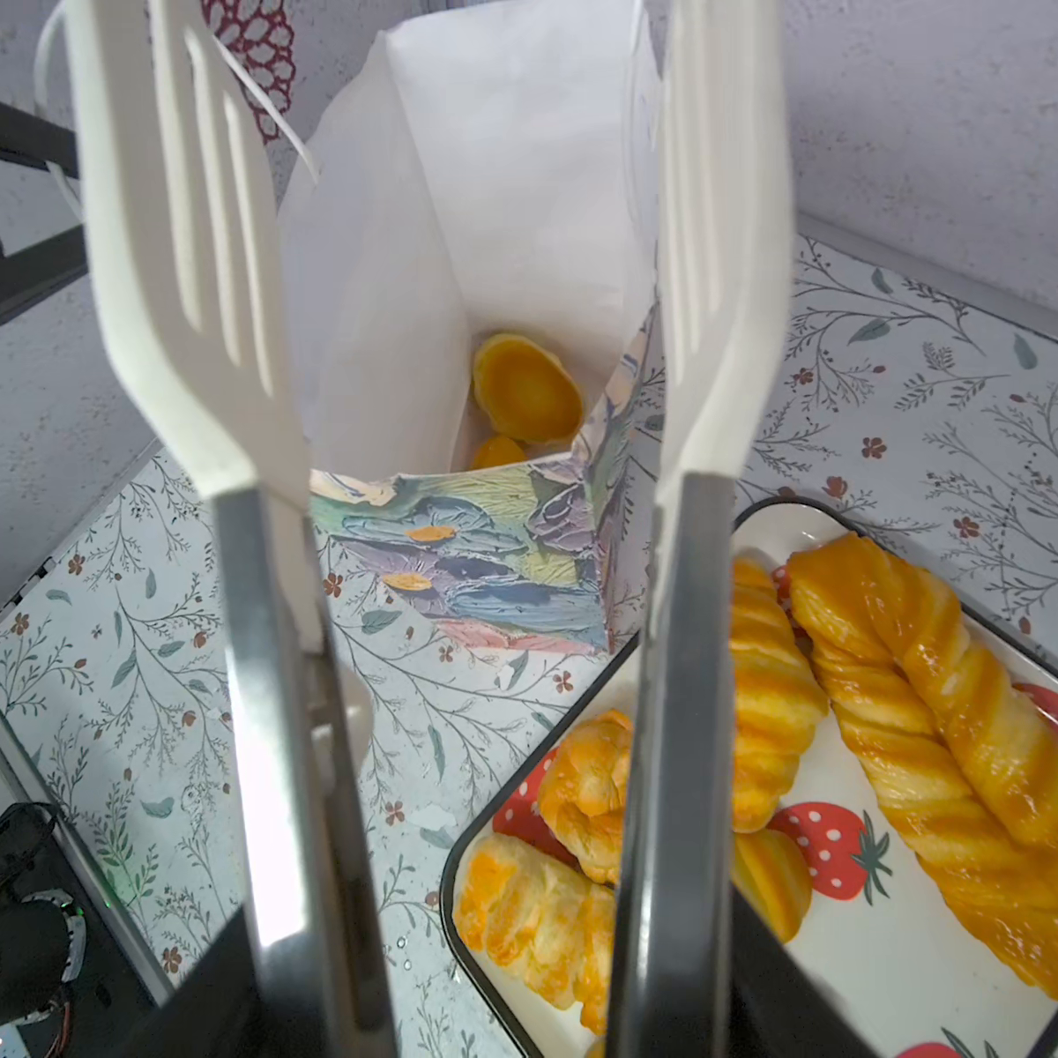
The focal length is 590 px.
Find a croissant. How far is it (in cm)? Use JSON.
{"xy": [987, 806], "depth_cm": 31.3}
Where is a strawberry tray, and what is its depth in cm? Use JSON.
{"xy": [928, 997], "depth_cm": 31.1}
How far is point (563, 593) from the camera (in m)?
0.284
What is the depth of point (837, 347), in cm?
45.8
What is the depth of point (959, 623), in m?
0.329
